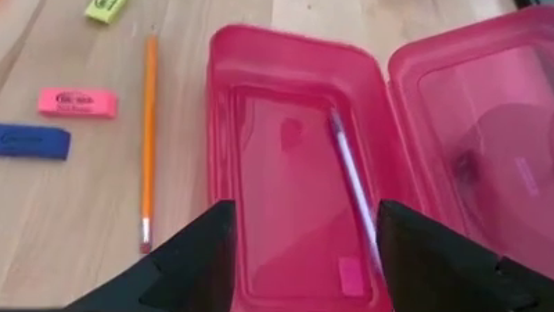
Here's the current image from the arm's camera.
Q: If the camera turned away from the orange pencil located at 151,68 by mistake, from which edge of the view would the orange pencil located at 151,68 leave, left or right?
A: left
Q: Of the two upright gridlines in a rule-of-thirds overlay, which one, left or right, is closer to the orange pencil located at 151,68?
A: left
